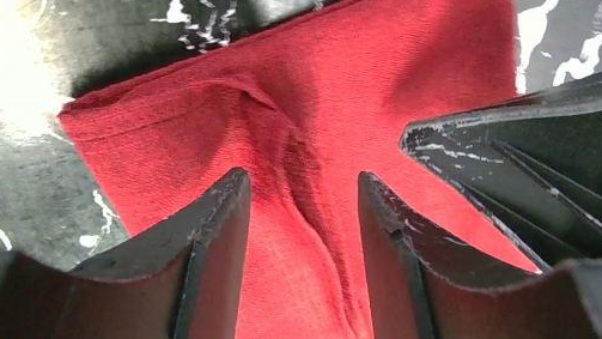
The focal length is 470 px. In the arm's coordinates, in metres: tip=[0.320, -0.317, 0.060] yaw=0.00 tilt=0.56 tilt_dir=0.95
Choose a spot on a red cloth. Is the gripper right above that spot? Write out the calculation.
Red cloth: at (306, 104)
Spot straight below the gripper: (278, 139)
Offset right in the image ~ 0.012 m
Offset up in the image ~ 0.011 m
Image right, in the arm's axes = (cos(yaw), sin(yaw)) = (cos(0.00), sin(0.00)) = (1.000, 0.000)
Image up, in the arm's axes = (-sin(yaw), cos(yaw)) = (0.000, 1.000)
Move = offset right * image right + offset up * image up = 0.012 * (1.000, 0.000) + 0.011 * (0.000, 1.000) = (0.012, 0.011) m
New position = tip + move = (0.320, -0.317) + (0.012, 0.011) = (0.332, -0.306) m
Length of the move = sqrt(0.012**2 + 0.011**2) = 0.016 m
Lined up (within 0.02 m)? 0.016 < 0.02, so yes
